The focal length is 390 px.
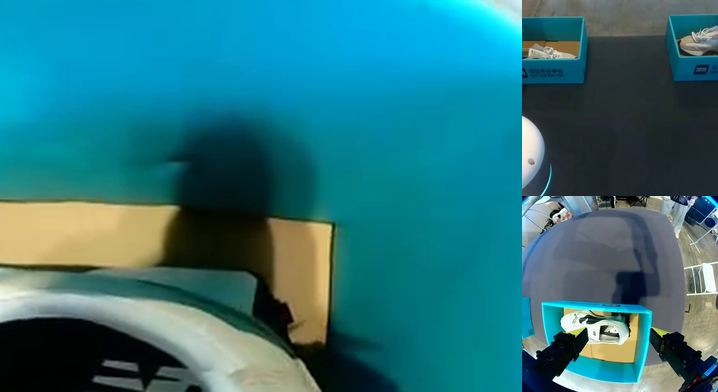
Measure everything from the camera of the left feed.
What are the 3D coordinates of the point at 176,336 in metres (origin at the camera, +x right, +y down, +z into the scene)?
(-0.018, 0.028, 0.074)

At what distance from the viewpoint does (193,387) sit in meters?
0.113

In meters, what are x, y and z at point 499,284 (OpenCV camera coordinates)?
(0.056, 0.018, 0.076)

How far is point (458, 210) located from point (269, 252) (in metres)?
0.097

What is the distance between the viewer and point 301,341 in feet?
0.558

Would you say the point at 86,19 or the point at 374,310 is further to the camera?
the point at 374,310

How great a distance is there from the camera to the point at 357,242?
0.155 meters

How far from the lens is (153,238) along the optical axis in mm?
165

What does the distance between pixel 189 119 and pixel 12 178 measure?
0.085m

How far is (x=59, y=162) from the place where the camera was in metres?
0.117

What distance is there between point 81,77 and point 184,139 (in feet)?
0.123

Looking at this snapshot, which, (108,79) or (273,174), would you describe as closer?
(108,79)

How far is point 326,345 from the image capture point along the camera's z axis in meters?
0.172

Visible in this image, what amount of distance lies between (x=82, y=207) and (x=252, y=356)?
122 mm

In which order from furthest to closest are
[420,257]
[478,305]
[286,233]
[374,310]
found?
[286,233] > [374,310] > [420,257] > [478,305]

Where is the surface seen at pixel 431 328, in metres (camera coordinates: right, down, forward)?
(0.050, 0.037, 0.100)

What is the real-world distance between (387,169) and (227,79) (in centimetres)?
6.3

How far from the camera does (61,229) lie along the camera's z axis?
158mm

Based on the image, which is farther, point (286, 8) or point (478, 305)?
point (478, 305)

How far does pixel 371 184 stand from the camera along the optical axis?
132mm

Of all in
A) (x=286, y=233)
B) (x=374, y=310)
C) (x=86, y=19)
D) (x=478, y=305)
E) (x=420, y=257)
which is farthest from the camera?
(x=286, y=233)

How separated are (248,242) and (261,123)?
0.086m

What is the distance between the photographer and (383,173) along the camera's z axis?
4.81 inches
